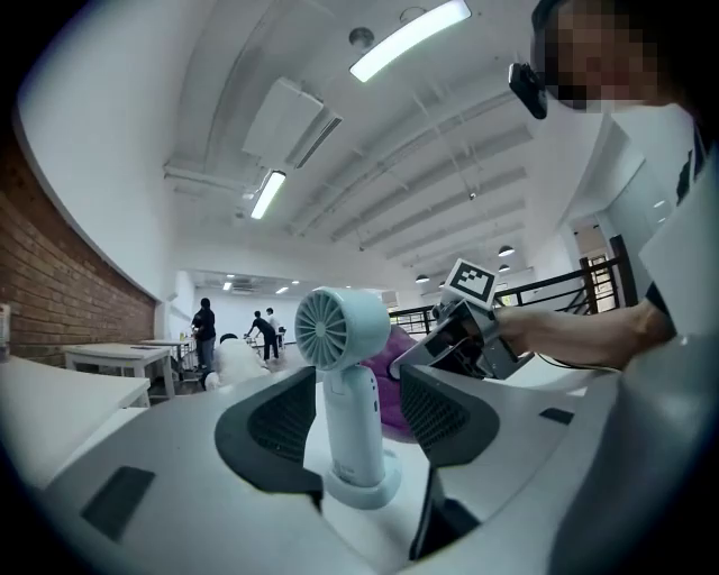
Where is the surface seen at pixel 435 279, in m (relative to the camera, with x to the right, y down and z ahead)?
(2.978, -0.304, 6.264)

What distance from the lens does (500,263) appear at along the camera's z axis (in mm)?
5452

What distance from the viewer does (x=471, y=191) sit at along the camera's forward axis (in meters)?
3.184

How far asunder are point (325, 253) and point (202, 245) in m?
3.006

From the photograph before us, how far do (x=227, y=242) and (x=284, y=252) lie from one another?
1328 millimetres

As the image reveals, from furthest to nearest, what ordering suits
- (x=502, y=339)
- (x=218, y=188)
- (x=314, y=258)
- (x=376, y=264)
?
(x=376, y=264) > (x=314, y=258) > (x=218, y=188) > (x=502, y=339)

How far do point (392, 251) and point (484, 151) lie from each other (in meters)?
3.990

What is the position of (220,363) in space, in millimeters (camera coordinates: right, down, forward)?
(-1204, 671, 1184)

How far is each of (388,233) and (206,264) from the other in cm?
448.0

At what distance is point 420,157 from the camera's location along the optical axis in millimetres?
2469

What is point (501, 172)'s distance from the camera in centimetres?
256.9

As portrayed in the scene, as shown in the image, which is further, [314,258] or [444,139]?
[314,258]

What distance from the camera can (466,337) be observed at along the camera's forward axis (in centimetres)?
18.5

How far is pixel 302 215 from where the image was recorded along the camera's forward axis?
11.748 feet

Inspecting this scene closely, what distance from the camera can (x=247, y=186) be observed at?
5.985ft

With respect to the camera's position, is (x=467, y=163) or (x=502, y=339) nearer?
(x=502, y=339)

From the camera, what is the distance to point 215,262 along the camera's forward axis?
2821 millimetres
